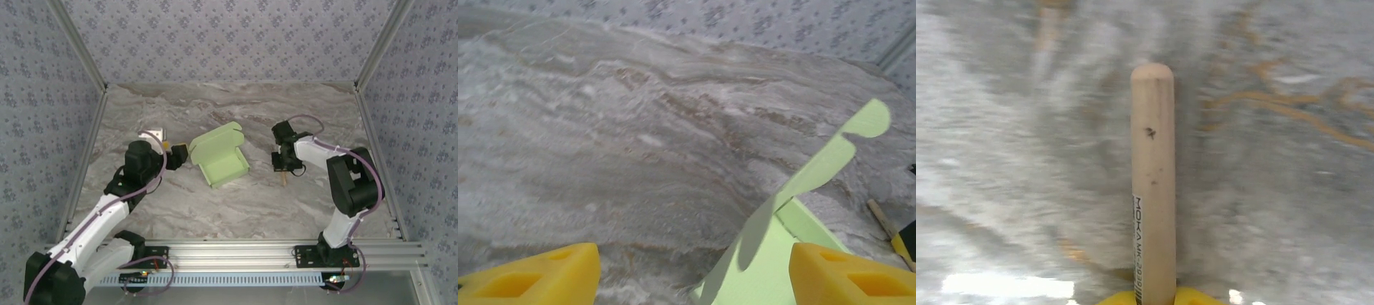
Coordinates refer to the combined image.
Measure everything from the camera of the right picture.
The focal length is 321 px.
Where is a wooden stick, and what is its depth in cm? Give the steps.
Pixel: (1152, 186)
Endpoints: (1134, 219), (1175, 219)
Apparent span = 1175 - 1134 = 41 px
Real span ≈ 1.0 cm
Depth = focal length × real span / apparent span = 321 × 1.0 / 41 = 7.8 cm
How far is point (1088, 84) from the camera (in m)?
0.08
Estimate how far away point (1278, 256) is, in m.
0.09
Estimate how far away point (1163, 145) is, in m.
0.07
